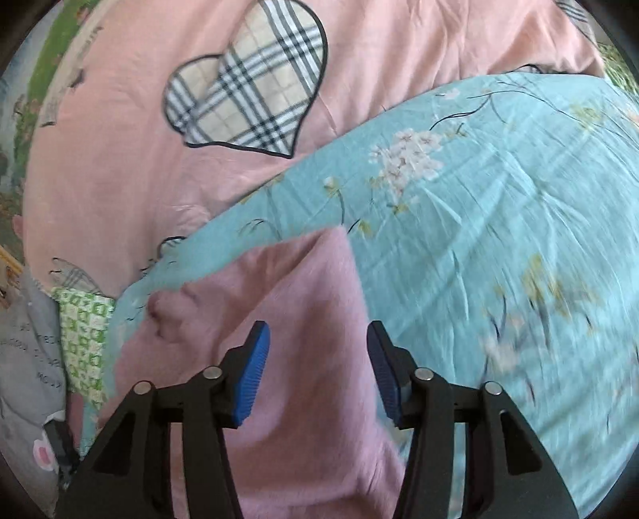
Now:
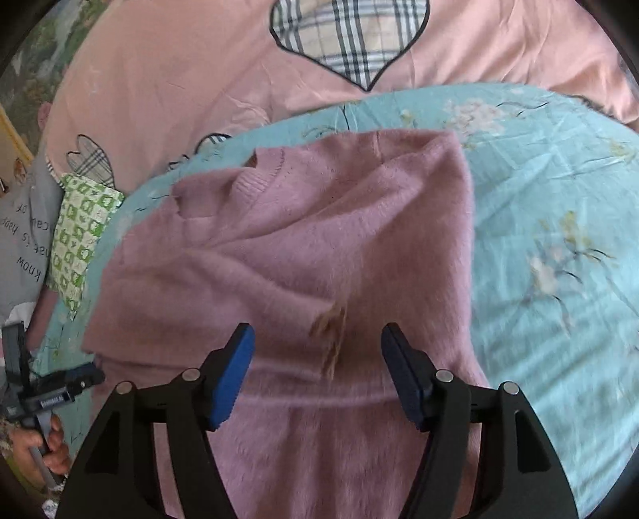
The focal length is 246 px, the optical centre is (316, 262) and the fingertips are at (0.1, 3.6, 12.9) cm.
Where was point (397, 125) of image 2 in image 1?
[322, 202]
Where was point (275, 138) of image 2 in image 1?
[217, 240]
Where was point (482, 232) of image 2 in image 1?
[424, 325]
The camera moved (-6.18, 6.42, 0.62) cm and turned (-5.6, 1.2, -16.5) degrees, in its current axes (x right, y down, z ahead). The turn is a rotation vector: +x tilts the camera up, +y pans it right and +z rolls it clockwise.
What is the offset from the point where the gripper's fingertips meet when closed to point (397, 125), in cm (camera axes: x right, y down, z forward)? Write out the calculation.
In image 1: (322, 202)
Lens distortion: too large to triangulate
Depth by eye: about 21.2 cm
Right of the camera: about 8.2 cm
Down from the camera: about -13.8 cm
From the fingertips = (right, down, depth) - fingertips = (8.2, -13.8, 21.2) - (0.1, 3.6, 12.9) = (8.1, -17.4, 8.3) cm
Between the fingers? no
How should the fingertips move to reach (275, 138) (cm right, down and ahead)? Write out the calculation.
In image 1: (217, 240)
Lens distortion: large, but it mostly cancels out here
Without the rotation = (217, 240) rotated by (5.6, -1.2, 16.5) degrees = (223, 187)
Disparity in x = 223 - 275 = -52 px
Pixels from centre = 223 - 316 = -93 px
Depth = (focal length * move right - pixels from centre * move ahead) / disparity = (246 * (-6.18) - (-93) * 0.62) / (-52) = (-1520.28 - (-57.66)) / (-52) = -1462.62 / (-52) = 28.1 cm
Right of the camera: about -5.2 cm
Down from the camera: about -15.7 cm
From the fingertips = (right, down, depth) - fingertips = (-5.2, -15.7, 28.1) - (0.1, 3.6, 12.9) = (-5.3, -19.3, 15.2) cm
Between the fingers? no
